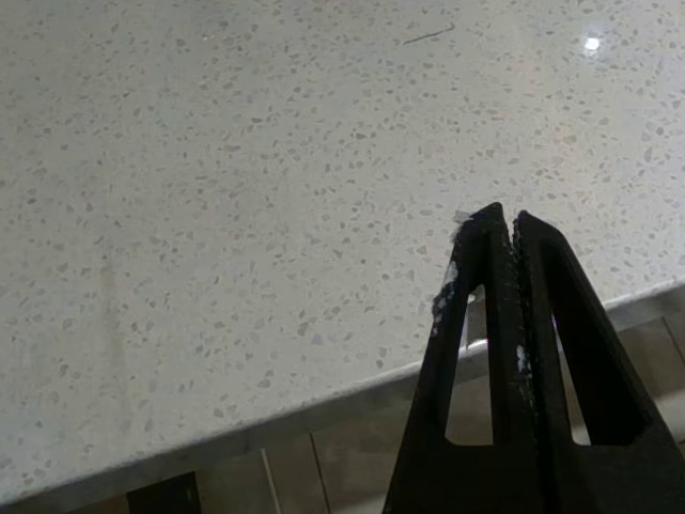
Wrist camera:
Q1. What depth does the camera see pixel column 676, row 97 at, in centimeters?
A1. 29.1cm

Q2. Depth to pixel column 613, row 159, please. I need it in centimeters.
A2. 28.2cm

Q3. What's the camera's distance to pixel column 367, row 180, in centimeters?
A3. 29.5cm

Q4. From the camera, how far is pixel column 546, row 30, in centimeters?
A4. 31.8cm

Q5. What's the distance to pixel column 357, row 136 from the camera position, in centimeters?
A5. 30.5cm

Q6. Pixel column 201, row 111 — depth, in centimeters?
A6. 32.2cm

